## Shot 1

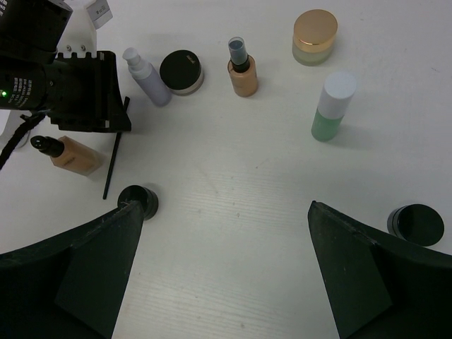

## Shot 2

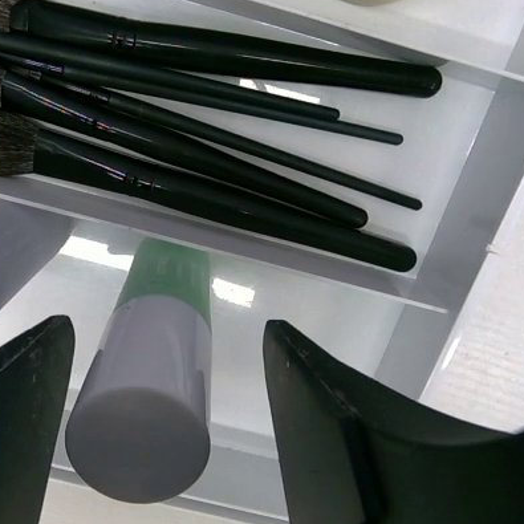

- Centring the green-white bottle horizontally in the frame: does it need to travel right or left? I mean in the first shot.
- left
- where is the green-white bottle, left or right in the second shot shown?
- left
